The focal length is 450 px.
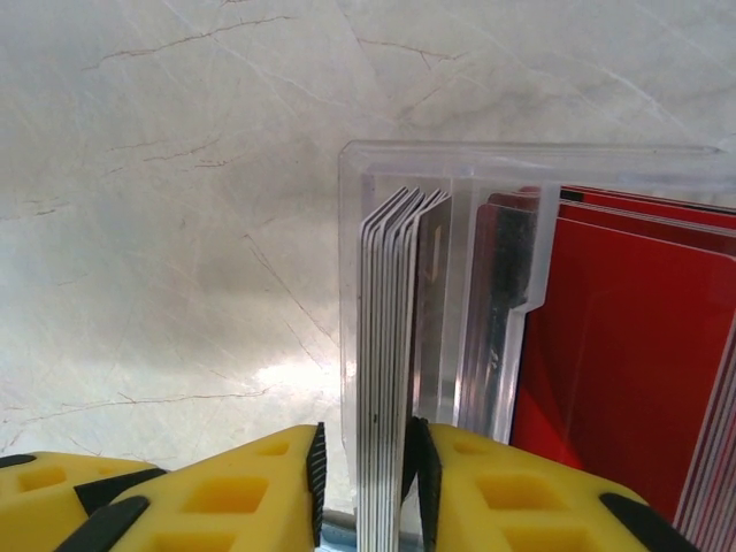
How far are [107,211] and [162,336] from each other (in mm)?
49

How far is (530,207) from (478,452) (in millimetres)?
68

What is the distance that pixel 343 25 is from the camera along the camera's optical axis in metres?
0.12

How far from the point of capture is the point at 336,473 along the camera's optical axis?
0.17 m

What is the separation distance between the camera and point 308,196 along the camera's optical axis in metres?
0.14

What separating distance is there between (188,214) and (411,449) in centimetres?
10.5

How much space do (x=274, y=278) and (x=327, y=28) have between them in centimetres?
7.6

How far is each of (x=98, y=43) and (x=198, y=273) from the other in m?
0.08

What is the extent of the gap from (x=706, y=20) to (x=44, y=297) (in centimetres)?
22.8

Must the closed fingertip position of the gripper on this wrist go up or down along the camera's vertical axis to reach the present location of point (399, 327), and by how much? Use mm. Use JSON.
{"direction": "up", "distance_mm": 25}

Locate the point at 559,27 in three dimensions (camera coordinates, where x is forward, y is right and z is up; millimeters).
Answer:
(110, 48, 62)

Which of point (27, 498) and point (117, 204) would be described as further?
point (117, 204)

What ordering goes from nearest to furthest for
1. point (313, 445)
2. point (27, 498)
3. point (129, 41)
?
point (313, 445), point (27, 498), point (129, 41)

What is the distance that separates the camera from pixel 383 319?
93 millimetres

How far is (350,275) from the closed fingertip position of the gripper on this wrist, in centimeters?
6.2

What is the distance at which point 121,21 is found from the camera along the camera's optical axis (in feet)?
0.45

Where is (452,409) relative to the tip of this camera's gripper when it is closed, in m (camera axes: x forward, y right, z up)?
(0.052, 0.027, -0.007)

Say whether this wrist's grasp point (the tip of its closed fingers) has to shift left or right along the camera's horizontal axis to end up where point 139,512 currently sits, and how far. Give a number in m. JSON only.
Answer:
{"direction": "left", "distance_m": 0.031}

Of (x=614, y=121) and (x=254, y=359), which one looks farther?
(x=254, y=359)

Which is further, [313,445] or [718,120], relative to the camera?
[718,120]

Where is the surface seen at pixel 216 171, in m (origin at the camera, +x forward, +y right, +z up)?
(0.143, -0.046, 0.034)

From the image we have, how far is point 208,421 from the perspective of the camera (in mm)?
177

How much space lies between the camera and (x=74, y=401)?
19.2 cm

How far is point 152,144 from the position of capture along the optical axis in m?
0.15

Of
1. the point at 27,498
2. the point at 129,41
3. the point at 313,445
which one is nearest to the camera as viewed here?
the point at 313,445

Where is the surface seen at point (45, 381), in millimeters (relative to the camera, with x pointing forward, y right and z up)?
(192, -136, -44)

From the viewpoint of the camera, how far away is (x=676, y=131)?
0.11 metres
